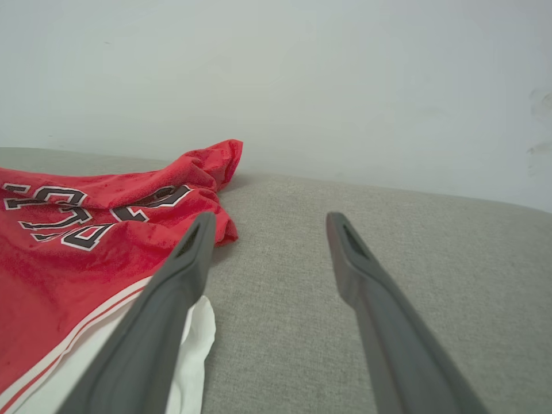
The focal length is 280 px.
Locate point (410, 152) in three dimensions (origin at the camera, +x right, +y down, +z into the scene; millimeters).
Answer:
(265, -108, 556)

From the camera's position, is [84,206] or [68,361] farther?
[84,206]

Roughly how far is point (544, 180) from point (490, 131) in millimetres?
159

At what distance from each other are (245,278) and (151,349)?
198 mm

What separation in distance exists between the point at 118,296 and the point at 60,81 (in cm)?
65.4

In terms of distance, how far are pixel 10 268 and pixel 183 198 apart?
0.15 m

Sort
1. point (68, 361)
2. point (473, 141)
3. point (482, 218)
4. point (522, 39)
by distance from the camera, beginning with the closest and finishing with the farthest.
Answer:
1. point (68, 361)
2. point (482, 218)
3. point (522, 39)
4. point (473, 141)

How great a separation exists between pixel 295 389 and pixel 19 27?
33.49 inches

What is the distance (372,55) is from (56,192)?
1.633 ft

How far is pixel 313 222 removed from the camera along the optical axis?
32.7cm

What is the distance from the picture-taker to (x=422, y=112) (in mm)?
511

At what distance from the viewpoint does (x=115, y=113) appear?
0.63 metres

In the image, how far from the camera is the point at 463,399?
53 mm

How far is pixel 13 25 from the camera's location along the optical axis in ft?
1.82

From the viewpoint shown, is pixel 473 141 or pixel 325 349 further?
pixel 473 141

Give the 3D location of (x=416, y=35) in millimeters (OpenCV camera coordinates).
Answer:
(227, -278, 448)

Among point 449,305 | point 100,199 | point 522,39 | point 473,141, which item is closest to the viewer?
point 449,305

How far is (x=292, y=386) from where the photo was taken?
18.7cm

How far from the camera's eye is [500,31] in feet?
1.39

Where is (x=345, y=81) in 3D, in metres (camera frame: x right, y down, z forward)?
(0.126, -0.227, 0.505)

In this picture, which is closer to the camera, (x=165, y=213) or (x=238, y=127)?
(x=165, y=213)

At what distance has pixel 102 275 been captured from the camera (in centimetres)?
23.7

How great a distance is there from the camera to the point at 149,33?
0.52 metres
